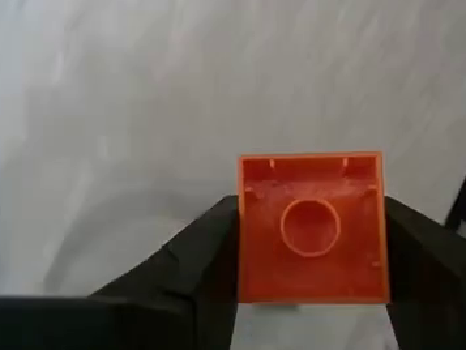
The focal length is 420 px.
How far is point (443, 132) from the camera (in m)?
0.335
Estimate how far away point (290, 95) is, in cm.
28.3
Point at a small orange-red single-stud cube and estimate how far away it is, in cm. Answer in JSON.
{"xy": [313, 260], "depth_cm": 9.3}
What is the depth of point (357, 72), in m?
0.298
